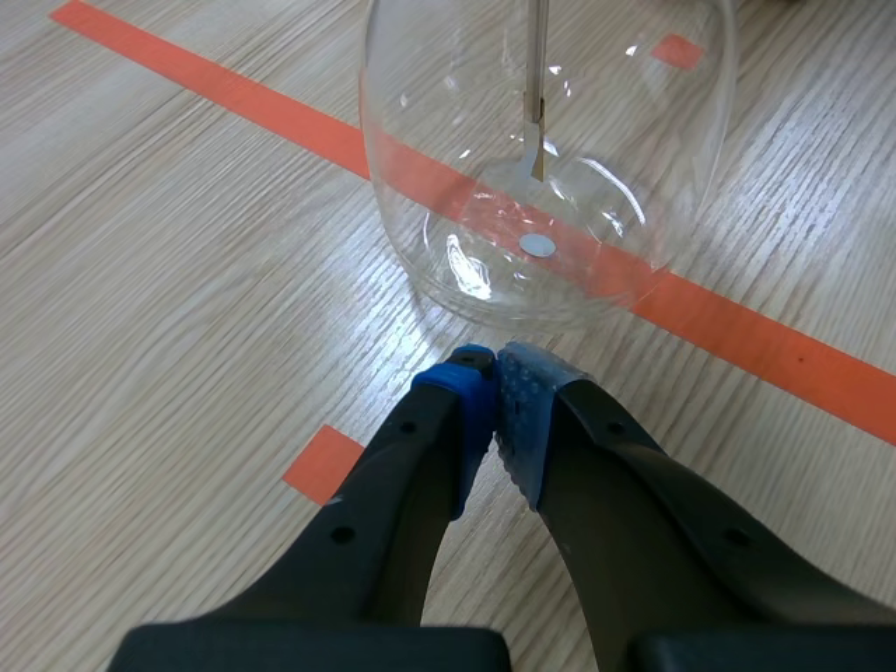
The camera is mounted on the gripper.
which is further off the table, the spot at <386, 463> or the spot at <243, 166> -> spot at <386, 463>
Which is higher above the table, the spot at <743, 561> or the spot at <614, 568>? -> spot at <743, 561>
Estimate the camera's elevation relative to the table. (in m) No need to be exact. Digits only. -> 0.15
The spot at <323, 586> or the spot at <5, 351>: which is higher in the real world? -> spot at <323, 586>
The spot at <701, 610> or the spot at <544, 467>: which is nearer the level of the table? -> spot at <544, 467>
